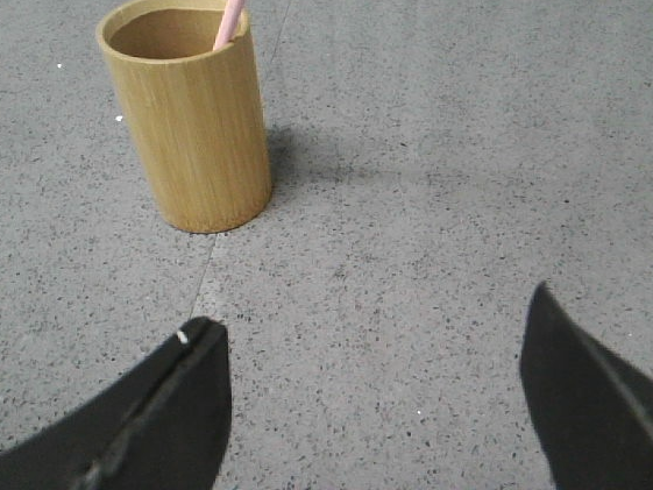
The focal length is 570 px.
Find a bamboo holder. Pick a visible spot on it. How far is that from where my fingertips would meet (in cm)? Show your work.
Where the fingertips would meet: at (375, 354), depth: about 11.7 cm
Bamboo holder: at (190, 99), depth: about 30.7 cm
Forward = object depth - fingertip depth = 30.7 - 11.7 = 19.0 cm
Right of the fingertips: about -9.4 cm
Down from the fingertips: about -8.4 cm
Straight-line distance = sqrt(forward^2 + right^2 + down^2) = sqrt(19.0^2 + (-9.4)^2 + (-8.4)^2) = 22.8 cm
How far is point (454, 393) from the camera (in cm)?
30.2
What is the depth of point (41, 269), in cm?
36.3
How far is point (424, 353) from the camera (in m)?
0.318
